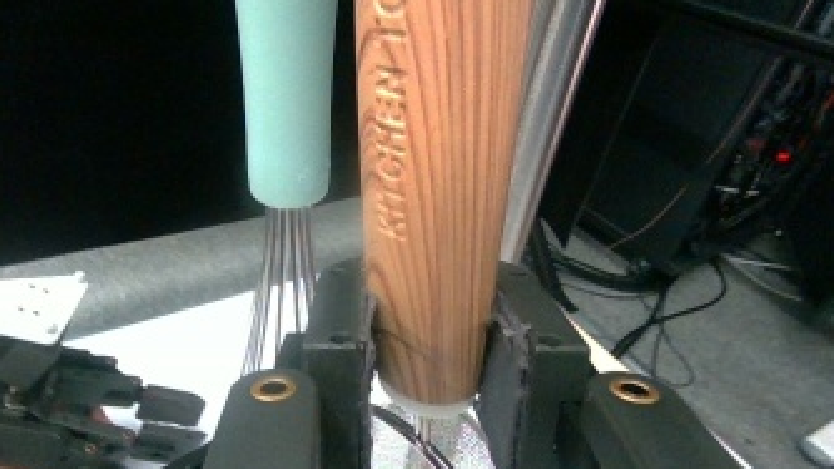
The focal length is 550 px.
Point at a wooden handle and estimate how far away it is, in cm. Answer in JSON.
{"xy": [439, 26], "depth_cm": 6.5}
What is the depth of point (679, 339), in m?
1.453
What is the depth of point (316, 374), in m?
0.077
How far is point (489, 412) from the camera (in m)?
0.091
